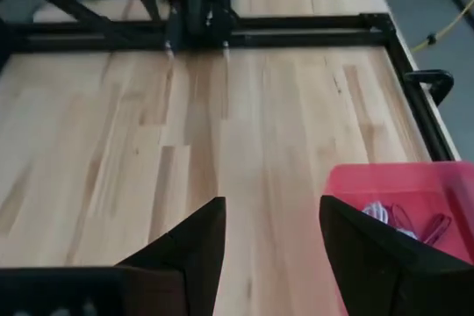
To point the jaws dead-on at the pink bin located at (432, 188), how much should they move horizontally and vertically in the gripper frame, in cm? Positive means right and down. [25, 12]
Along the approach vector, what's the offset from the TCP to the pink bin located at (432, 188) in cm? 26
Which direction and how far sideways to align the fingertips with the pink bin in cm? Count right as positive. 25
